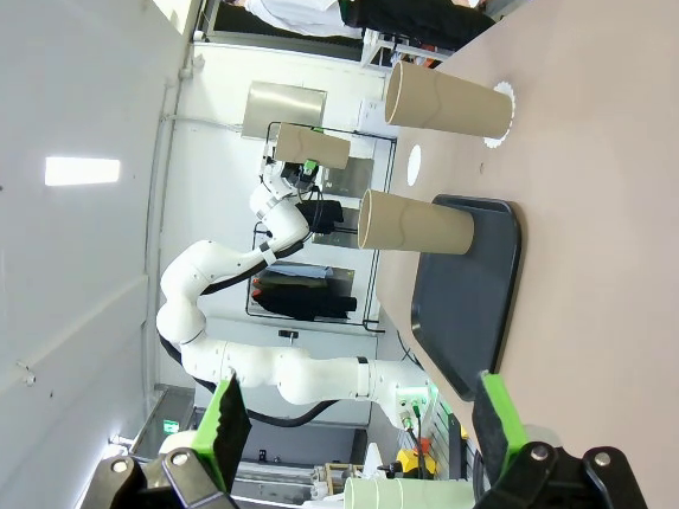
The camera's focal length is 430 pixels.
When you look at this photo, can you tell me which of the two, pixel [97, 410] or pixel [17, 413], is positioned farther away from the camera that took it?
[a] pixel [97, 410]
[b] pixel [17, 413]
a
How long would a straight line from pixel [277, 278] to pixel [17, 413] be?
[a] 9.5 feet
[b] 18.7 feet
a
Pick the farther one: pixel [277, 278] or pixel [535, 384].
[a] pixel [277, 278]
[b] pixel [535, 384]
a
